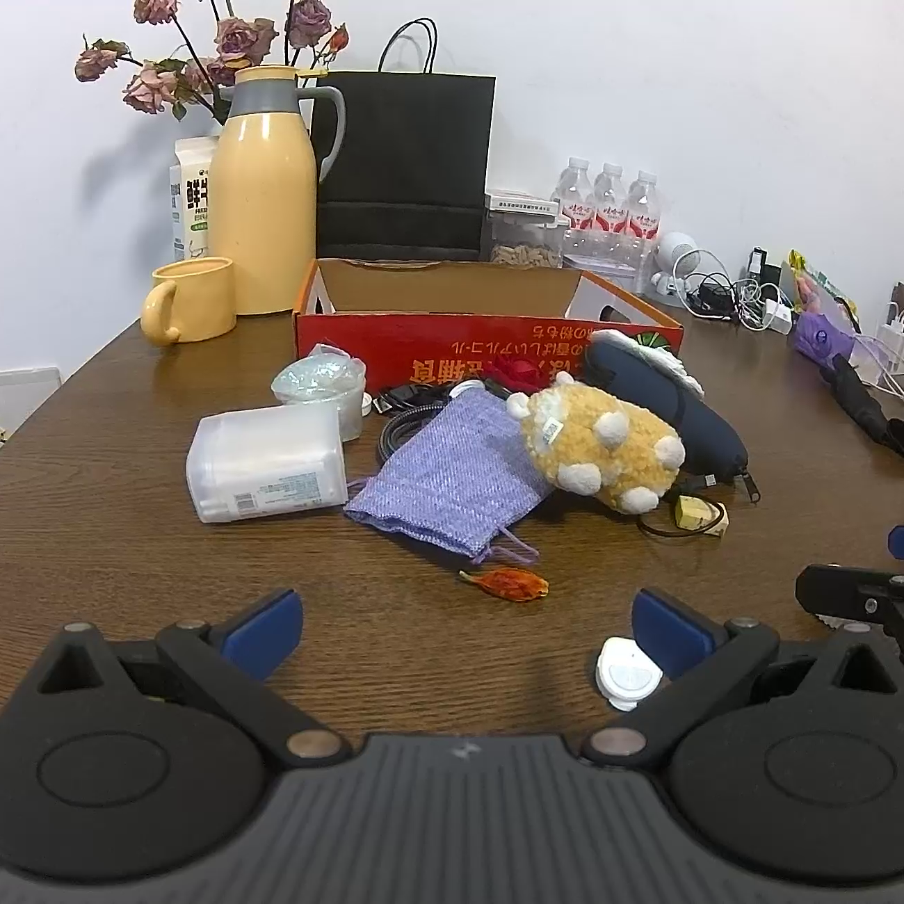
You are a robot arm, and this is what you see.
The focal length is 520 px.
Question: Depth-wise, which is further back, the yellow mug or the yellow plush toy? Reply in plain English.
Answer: Between the yellow mug and the yellow plush toy, the greater distance from the camera belongs to the yellow mug.

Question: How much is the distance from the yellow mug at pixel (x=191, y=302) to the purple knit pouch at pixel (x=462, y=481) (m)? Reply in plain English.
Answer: The estimated distance from the purple knit pouch at pixel (x=462, y=481) to the yellow mug at pixel (x=191, y=302) is 0.389 m.

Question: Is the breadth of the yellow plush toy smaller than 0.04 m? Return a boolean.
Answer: False

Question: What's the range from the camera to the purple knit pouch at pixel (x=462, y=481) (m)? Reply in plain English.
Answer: The purple knit pouch at pixel (x=462, y=481) appears at a camera distance of 0.276 m.

